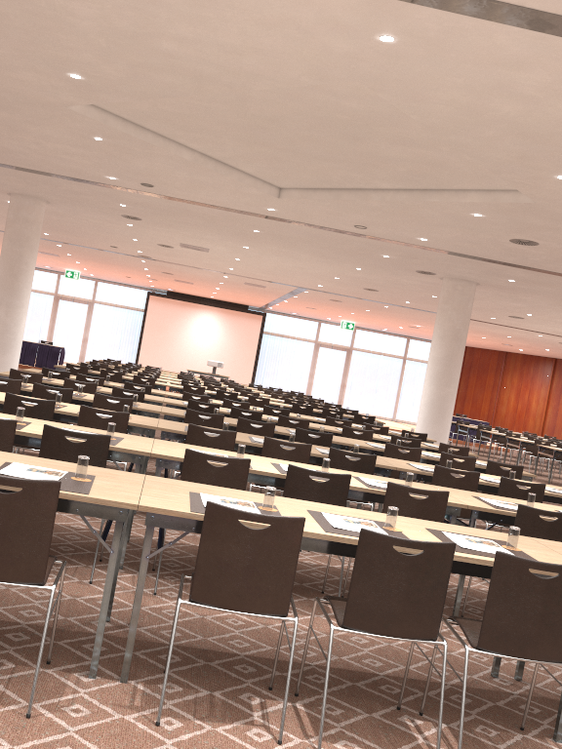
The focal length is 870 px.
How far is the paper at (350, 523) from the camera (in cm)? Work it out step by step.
Endpoints: (326, 520), (384, 530)
True span ~ 30.1 cm
Apparent span = sqrt((384 - 326)**2 + (530 - 520)**2) = 59 px
Depth = focal length * true span / apparent span = 870 * 30.1 / 59 = 443.8 cm
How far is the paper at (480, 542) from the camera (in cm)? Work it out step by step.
Endpoints: (449, 539), (508, 550)
True span ~ 31.0 cm
Apparent span = sqrt((508 - 449)**2 + (550 - 539)**2) = 60 px
Depth = focal length * true span / apparent span = 870 * 31.0 / 60 = 449.5 cm
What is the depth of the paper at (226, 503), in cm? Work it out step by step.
Endpoints: (201, 500), (260, 510)
True span ~ 30.1 cm
Apparent span = sqrt((260 - 201)**2 + (510 - 500)**2) = 60 px
Depth = focal length * true span / apparent span = 870 * 30.1 / 60 = 436.4 cm
